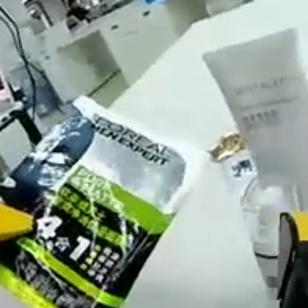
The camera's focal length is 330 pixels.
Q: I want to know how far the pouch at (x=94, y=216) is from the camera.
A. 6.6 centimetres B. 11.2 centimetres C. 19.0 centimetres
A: C
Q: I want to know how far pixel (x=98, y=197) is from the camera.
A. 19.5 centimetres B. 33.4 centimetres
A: A
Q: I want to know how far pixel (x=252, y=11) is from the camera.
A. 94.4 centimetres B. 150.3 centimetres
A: A
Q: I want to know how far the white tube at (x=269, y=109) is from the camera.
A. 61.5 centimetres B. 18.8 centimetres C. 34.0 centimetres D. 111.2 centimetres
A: B
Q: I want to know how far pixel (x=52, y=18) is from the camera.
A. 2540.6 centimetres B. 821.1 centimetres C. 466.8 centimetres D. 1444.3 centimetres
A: C
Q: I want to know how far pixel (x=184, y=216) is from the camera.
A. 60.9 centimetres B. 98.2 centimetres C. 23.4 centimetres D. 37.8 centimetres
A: D
